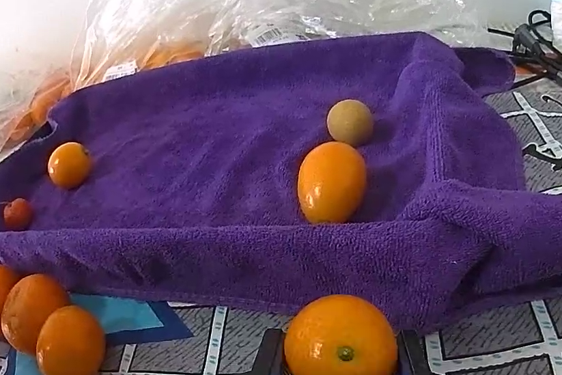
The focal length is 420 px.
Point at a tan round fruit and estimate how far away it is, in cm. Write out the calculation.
Pixel: (350, 122)
Edges: (327, 113), (372, 129)
Apparent span = √((372 − 327)² + (129 − 113)²) = 48 px
Real span ≈ 2.7 cm
Distance from the camera = focal length × real span ÷ apparent span = 420 × 2.7 ÷ 48 = 23.6 cm
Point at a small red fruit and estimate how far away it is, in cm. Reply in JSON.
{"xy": [17, 213], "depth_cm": 23.0}
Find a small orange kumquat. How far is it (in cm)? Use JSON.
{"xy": [341, 349], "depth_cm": 9.9}
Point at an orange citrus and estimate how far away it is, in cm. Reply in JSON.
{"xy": [68, 163], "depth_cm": 24.8}
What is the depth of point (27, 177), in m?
0.276
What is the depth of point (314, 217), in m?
0.181
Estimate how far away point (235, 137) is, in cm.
26.3
